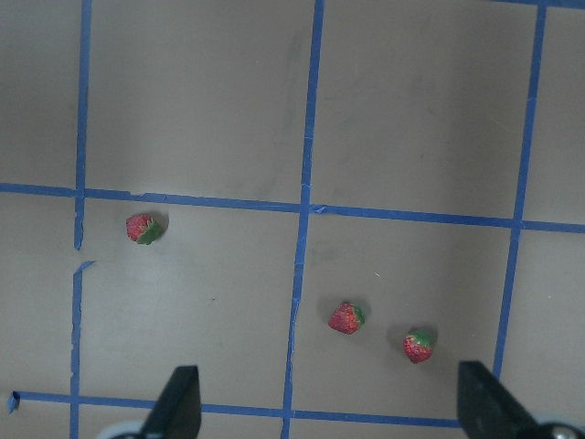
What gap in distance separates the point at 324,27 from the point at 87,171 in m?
0.296

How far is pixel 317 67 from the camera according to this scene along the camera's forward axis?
0.451 meters

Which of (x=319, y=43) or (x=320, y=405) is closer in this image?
(x=319, y=43)

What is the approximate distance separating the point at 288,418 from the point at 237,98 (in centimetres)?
36.3

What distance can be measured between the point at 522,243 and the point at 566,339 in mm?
125

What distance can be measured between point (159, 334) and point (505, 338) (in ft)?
1.285

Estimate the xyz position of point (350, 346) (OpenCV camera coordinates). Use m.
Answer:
(0.064, 0.142, 0.480)

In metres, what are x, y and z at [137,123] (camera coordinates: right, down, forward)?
(-0.167, -0.104, 0.454)

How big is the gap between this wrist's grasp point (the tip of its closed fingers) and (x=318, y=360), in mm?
337

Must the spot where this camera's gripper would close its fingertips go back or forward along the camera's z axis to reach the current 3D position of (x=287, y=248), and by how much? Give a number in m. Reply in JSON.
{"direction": "forward", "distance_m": 0.308}

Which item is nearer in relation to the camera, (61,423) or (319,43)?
(319,43)

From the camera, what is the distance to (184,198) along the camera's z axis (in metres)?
0.462

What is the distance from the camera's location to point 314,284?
0.473m

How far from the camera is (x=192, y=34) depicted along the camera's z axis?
17.57 inches

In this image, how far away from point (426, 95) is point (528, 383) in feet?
1.142

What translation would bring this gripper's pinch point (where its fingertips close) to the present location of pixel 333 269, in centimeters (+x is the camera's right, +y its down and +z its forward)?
(3.2, -0.4, 31.2)

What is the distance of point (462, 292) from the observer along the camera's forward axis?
47.6cm

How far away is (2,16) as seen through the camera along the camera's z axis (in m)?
0.442

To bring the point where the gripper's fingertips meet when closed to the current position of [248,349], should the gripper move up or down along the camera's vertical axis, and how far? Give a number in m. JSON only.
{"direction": "down", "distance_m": 0.087}

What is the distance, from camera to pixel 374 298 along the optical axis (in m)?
0.476

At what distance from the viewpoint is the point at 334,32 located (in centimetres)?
44.8

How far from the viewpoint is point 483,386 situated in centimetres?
12.6

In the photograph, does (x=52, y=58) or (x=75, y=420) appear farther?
(x=75, y=420)

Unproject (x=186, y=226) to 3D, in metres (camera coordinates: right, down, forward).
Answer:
(-0.118, 0.006, 0.465)

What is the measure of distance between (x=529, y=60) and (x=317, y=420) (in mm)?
461
